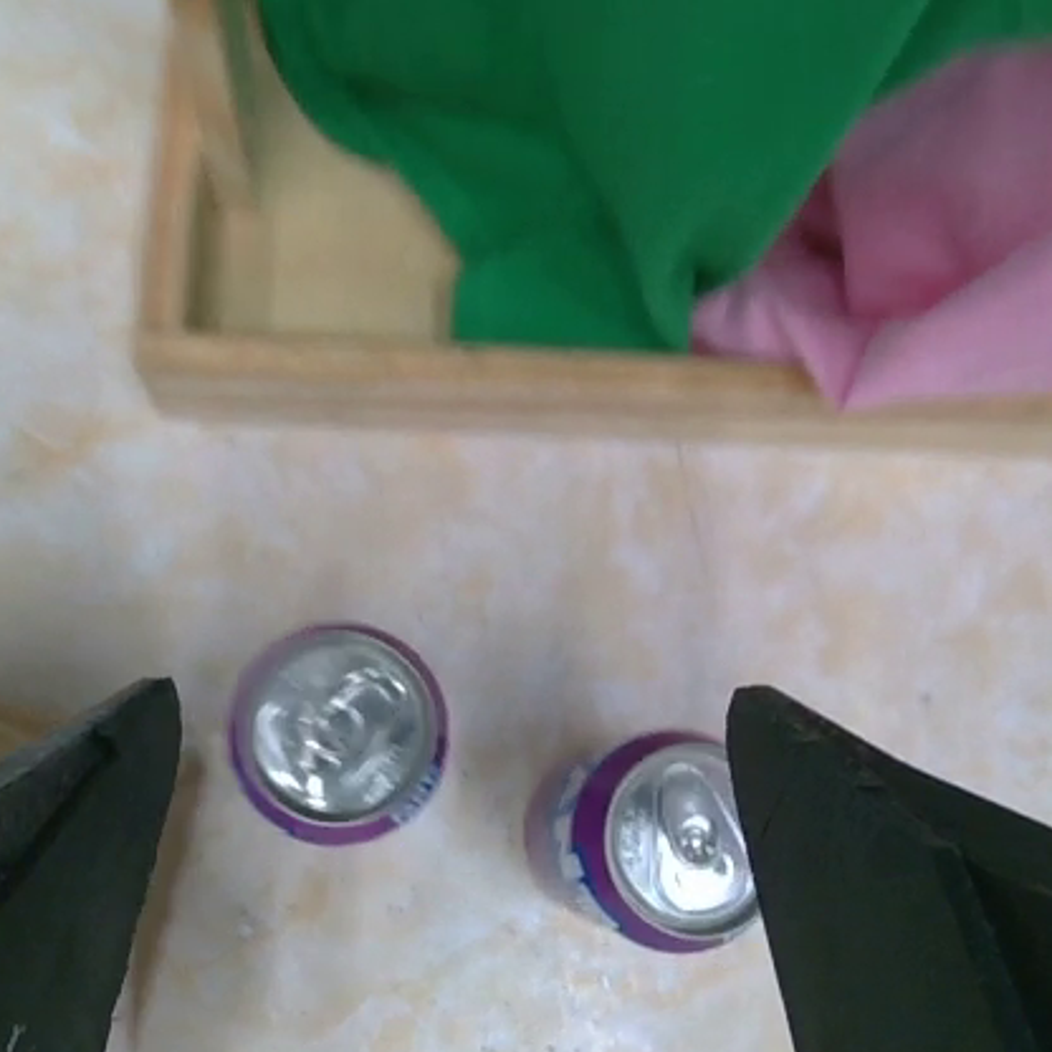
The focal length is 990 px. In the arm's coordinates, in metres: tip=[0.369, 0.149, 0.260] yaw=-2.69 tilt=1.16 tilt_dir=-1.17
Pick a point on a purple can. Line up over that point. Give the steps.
Purple can: pixel (337, 724)
Where the gripper would land: (406, 776)
Error right in the picture ≈ -0.020 m
Error up in the picture ≈ 0.014 m
Picture right, in the arm's axes = (cos(yaw), sin(yaw)) = (cos(-2.69), sin(-2.69)) = (-0.900, -0.436)
Picture up, in the arm's axes = (-sin(yaw), cos(yaw)) = (0.436, -0.900)
Move = error right · picture right + error up · picture up = -0.020 · (-0.900, -0.436) + 0.014 · (0.436, -0.900) = (0.024, -0.004) m
Target = tip + move = (0.369, 0.149) + (0.024, -0.004) = (0.393, 0.145) m
Distance to move = √(0.024² + (-0.004)²) = 0.024 m
Already lined up (within 0.02 m)? 0.024 ≥ 0.02, so no
